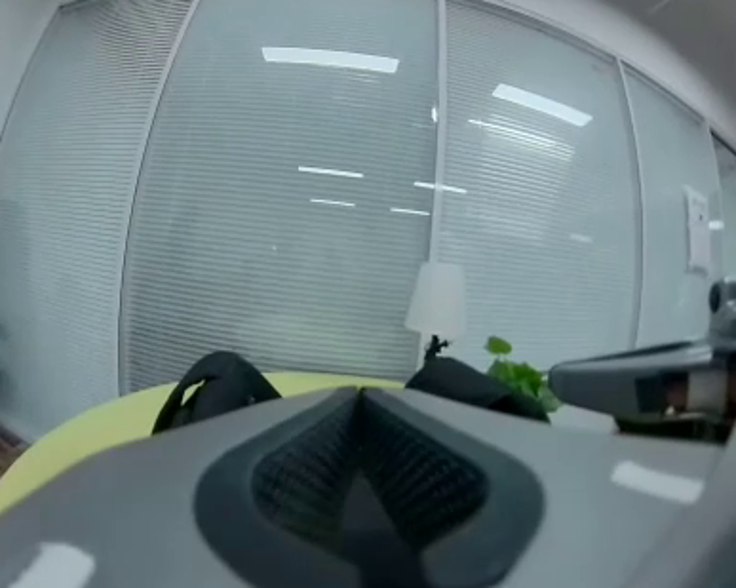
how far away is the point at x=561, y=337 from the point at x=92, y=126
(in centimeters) Roughly 212.4 centimeters
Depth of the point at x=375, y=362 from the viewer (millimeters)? Roughly 959 millimeters
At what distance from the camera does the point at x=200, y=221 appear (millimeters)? Roughly 856 millimeters
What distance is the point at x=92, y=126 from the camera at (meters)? Roughly 0.753 meters
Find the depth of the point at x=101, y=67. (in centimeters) Roughly 72.2 centimeters
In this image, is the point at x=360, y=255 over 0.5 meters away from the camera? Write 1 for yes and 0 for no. 1
